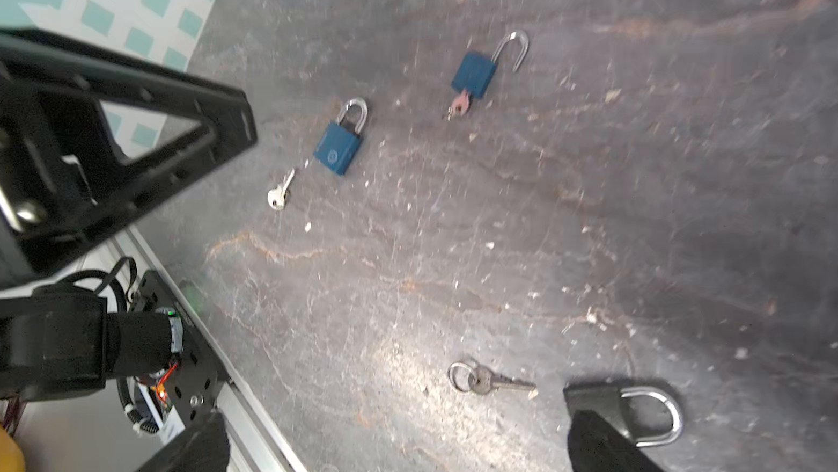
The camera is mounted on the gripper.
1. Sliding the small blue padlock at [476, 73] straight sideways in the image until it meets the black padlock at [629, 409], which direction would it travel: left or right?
right
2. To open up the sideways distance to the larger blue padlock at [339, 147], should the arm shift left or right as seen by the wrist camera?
right
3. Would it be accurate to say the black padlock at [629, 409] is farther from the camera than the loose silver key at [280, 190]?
no
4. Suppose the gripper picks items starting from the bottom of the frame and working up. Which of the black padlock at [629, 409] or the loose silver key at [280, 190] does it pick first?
the black padlock
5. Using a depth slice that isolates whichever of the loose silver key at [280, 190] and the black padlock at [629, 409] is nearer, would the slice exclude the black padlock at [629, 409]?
no
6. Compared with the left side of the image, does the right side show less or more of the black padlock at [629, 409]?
more
